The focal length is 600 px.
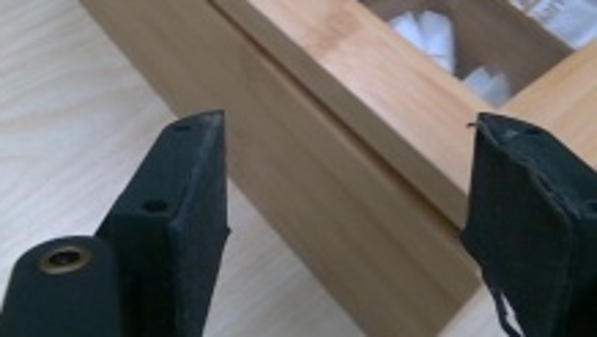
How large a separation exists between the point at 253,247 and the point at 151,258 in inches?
5.42

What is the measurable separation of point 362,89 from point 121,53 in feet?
0.51

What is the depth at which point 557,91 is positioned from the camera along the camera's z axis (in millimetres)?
141

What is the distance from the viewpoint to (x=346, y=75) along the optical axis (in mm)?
138

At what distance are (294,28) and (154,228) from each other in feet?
0.28

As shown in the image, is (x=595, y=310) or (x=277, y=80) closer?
(x=595, y=310)

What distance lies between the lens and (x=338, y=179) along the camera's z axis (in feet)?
0.53

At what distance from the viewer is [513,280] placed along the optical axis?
87 mm

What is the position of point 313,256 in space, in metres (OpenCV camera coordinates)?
(0.005, 0.029, 0.201)

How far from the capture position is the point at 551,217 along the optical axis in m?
0.08

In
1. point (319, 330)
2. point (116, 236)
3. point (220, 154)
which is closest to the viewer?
point (116, 236)

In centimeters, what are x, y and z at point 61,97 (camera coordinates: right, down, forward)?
(-9.6, -2.9, 24.0)

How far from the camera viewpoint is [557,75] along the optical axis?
14.5 centimetres

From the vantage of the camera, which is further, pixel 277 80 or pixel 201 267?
pixel 277 80

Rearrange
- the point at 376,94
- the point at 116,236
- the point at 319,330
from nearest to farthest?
1. the point at 116,236
2. the point at 376,94
3. the point at 319,330

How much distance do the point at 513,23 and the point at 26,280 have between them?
164 millimetres

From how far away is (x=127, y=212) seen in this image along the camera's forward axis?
75mm

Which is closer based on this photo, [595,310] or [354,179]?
[595,310]

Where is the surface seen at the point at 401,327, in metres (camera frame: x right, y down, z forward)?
(0.030, 0.046, 0.175)

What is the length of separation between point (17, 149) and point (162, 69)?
6.2 cm

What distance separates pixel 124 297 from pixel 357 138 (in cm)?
8.5

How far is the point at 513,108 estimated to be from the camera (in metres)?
0.14

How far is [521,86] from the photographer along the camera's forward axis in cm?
19.2
